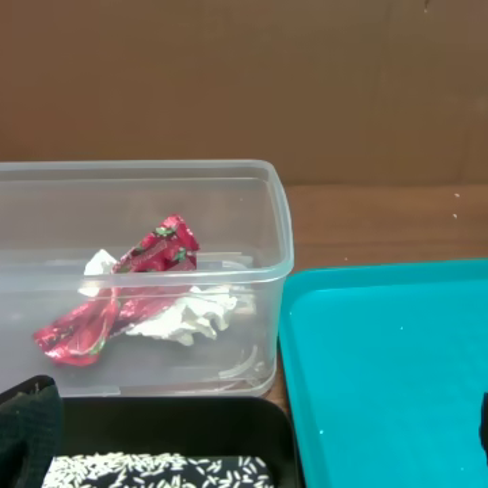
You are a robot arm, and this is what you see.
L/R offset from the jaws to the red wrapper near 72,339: left 12.3 cm
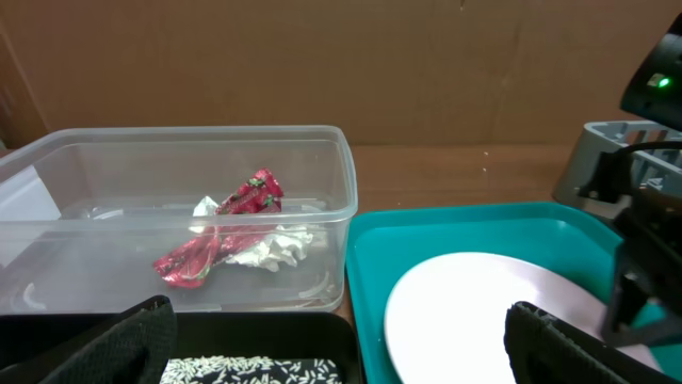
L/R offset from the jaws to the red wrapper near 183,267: left 12.4 cm
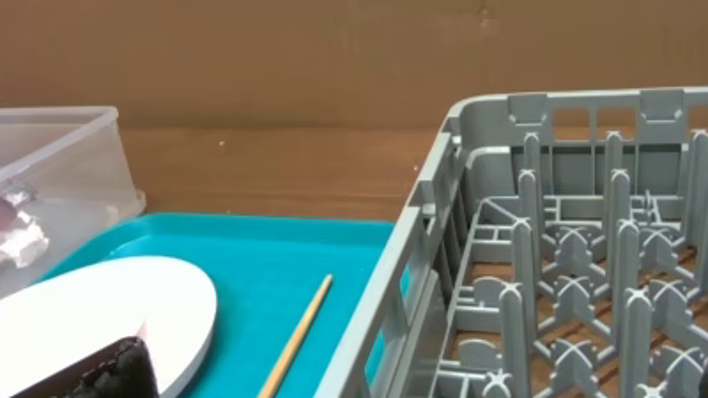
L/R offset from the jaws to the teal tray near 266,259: left 12.7 cm
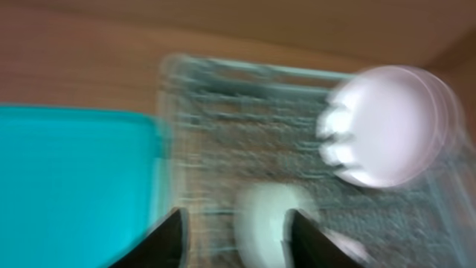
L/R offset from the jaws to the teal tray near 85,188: left 23.1 cm
